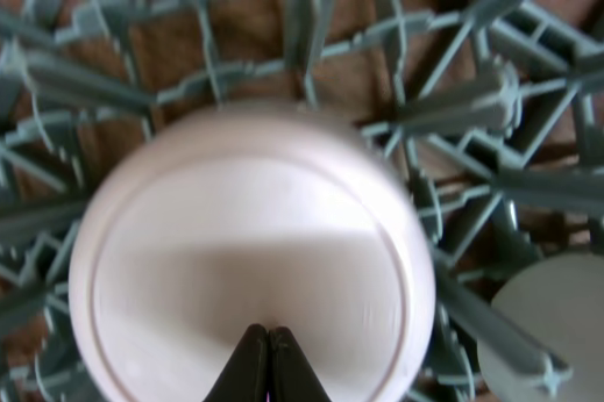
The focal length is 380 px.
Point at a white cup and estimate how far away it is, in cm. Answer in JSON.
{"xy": [249, 228], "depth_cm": 10.0}
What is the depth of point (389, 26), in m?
0.16
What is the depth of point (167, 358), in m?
0.11
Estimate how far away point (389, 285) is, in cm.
9.9
